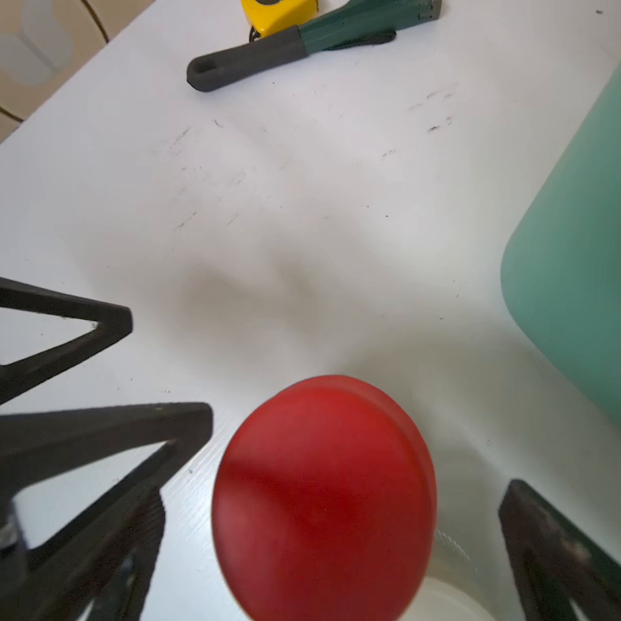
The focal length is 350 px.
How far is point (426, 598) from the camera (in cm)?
14.0
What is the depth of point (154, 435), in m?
0.122
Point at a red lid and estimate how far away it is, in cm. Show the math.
Location: (323, 503)
Edge pixels: (213, 498), (435, 498)
Size in the image = 435 − 213 = 222 px
True size ≈ 6.5 cm
Distance from the camera = focal length × true size ÷ size in the image = 350 × 6.5 ÷ 222 = 10.2 cm
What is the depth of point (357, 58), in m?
0.299
